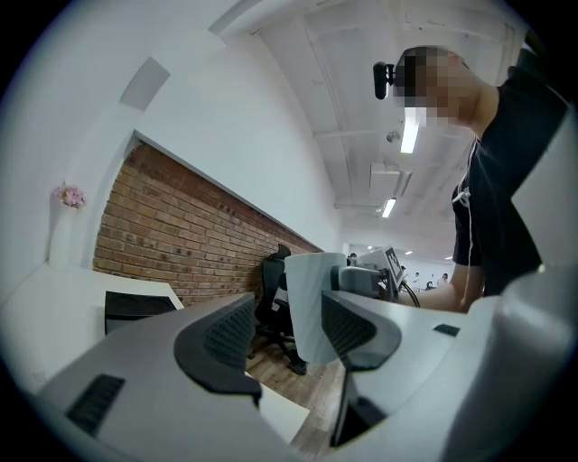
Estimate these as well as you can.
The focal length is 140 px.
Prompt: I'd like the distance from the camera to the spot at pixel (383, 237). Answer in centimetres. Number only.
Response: 400

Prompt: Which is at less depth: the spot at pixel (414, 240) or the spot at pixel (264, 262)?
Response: spot at pixel (264, 262)

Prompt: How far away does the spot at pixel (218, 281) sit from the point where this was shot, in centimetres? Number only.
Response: 101

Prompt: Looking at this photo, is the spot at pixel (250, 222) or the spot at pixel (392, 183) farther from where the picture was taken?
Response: spot at pixel (392, 183)

